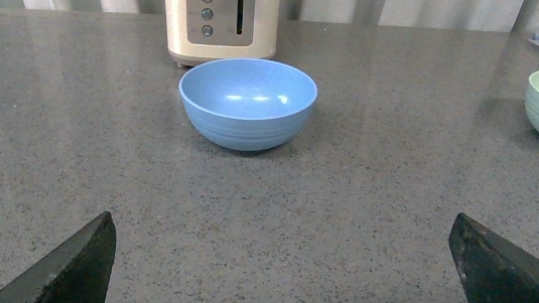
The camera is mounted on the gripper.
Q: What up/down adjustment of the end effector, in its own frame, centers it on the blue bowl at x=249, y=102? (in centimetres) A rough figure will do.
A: down 12
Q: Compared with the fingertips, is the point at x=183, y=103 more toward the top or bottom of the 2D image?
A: top
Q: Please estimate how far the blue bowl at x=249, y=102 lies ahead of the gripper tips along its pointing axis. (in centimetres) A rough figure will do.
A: 34
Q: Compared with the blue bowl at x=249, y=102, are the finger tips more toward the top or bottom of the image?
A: bottom
